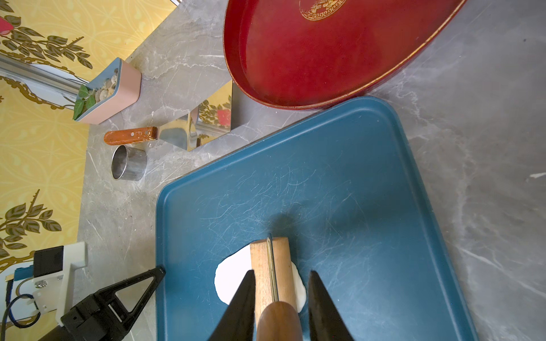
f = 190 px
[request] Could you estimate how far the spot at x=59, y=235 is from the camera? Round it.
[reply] 53 centimetres
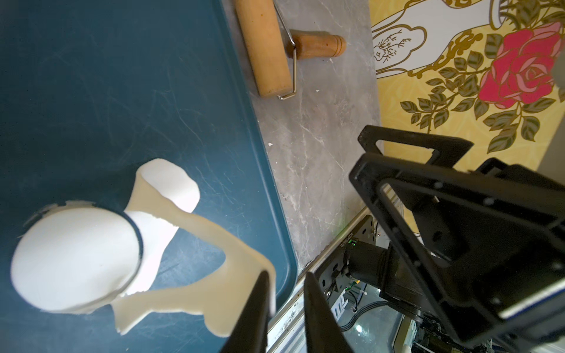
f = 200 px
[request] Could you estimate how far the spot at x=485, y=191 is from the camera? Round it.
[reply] 7 centimetres
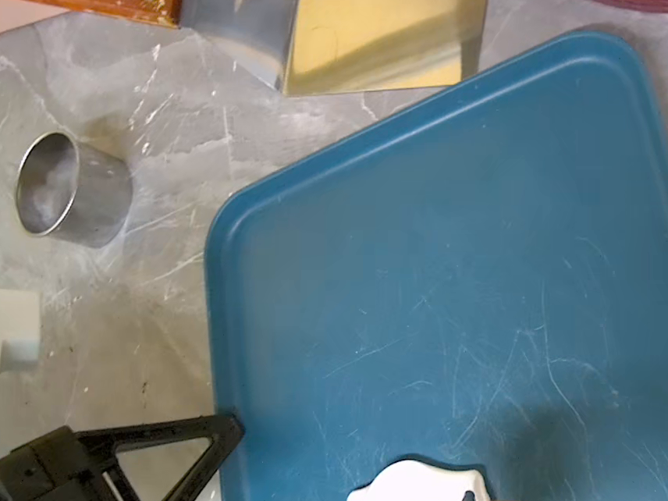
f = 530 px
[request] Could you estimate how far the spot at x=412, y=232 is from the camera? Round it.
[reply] 28 centimetres
